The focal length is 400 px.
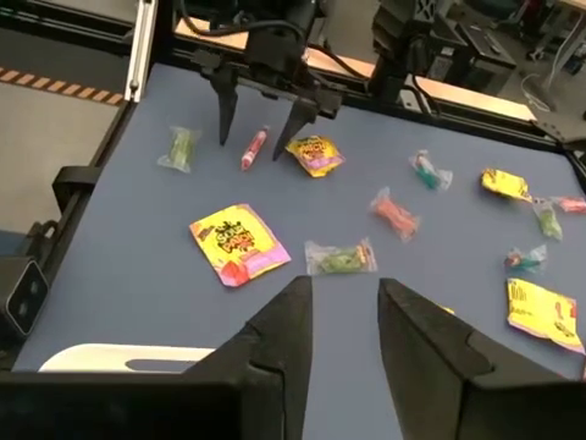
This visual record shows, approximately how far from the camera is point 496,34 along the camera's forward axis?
3793 millimetres

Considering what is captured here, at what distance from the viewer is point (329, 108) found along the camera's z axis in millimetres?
463

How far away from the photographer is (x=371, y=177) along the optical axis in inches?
20.81

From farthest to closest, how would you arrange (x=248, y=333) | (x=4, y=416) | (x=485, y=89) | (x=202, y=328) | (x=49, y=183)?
(x=485, y=89)
(x=49, y=183)
(x=202, y=328)
(x=248, y=333)
(x=4, y=416)

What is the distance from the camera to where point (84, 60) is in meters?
2.02

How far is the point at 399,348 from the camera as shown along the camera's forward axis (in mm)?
84

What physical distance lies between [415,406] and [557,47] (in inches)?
184.39

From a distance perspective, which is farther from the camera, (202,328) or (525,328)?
(525,328)

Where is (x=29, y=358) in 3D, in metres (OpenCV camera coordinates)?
(-0.188, 0.099, 0.290)

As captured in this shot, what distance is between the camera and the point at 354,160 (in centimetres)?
54.5

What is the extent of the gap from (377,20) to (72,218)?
0.49 m

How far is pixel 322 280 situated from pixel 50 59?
213.4cm

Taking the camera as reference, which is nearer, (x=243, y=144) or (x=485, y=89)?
(x=243, y=144)

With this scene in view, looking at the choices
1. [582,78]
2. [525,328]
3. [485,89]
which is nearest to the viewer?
[525,328]

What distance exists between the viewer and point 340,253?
0.42m

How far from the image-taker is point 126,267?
357 mm

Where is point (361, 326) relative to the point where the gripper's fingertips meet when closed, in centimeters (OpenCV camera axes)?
(5.0, 8.2, 26.2)

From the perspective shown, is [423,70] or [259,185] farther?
[423,70]

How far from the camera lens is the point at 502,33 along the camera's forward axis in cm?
385.5

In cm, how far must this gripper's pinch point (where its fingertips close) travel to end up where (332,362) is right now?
25.5

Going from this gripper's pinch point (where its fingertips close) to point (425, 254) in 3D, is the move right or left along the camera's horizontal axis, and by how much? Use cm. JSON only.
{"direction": "right", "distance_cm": 13.9}

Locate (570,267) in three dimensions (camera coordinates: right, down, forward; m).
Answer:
(0.367, 0.062, 0.503)

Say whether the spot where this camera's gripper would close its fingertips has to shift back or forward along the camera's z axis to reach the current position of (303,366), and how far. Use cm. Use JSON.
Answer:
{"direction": "back", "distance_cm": 2.9}

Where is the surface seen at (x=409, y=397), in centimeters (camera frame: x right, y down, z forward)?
(2.4, 3.6, 7.9)

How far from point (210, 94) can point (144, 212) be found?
9.41 inches

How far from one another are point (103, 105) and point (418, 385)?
2.02 metres

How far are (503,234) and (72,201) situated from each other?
1.680ft
